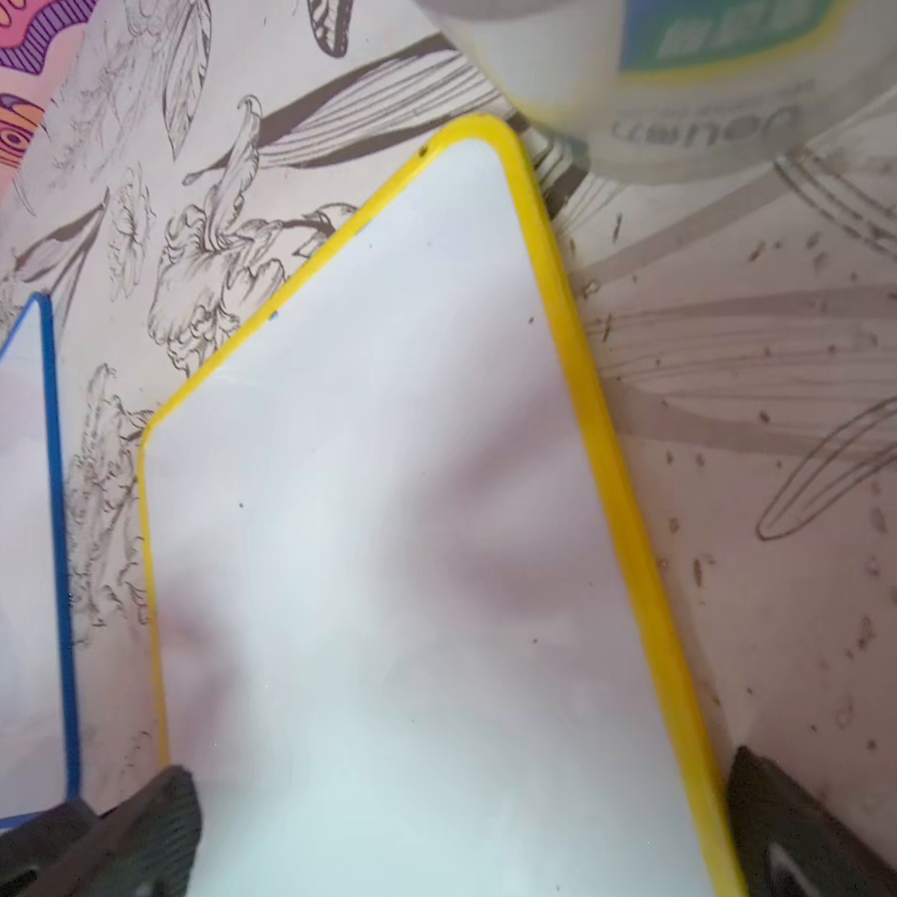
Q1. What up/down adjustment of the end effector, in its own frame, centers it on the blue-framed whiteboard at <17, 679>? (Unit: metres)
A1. 0.171m down.

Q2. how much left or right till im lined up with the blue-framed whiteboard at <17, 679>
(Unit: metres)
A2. 0.281m to the left.

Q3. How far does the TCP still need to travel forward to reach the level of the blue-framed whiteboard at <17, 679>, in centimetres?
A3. 19.6cm.

